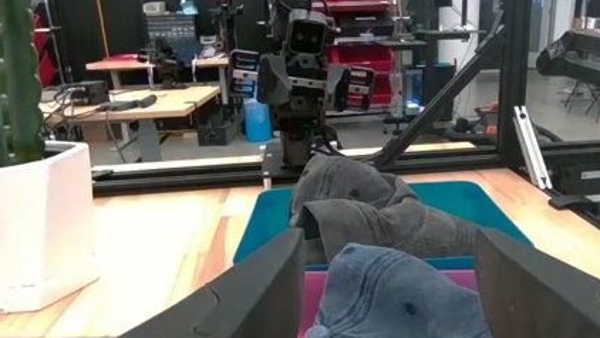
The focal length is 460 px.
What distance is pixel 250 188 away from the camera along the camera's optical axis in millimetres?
781

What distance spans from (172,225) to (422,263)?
0.434 metres

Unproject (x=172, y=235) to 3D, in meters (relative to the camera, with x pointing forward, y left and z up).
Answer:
(0.621, 0.164, -0.086)

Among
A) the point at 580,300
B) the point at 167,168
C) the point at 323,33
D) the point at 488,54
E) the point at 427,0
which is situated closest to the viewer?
the point at 580,300

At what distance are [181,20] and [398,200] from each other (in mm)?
4057

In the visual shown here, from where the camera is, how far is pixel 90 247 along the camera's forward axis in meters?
0.514

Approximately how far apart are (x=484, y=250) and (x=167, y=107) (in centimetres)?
213.2

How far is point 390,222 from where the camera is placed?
39.9cm

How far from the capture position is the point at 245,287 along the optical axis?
0.076 meters

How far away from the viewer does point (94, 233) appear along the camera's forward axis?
0.516 meters

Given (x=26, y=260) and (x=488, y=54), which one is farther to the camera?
(x=488, y=54)

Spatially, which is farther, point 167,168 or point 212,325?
point 167,168

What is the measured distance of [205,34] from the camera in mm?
4253

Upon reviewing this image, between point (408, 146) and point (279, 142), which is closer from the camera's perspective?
point (408, 146)

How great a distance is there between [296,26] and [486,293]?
1.756 feet

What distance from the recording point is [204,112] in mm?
2525

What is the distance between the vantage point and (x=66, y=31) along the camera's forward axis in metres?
4.269

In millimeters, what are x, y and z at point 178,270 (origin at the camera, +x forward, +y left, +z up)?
(533, 135, -114)

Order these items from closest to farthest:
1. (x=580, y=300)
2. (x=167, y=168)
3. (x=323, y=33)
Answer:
(x=580, y=300), (x=323, y=33), (x=167, y=168)

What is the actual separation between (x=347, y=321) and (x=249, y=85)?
362 millimetres

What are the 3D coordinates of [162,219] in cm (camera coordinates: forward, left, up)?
(67.5, 19.2, -7.2)

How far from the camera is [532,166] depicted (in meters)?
0.705

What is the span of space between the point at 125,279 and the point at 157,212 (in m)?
0.190
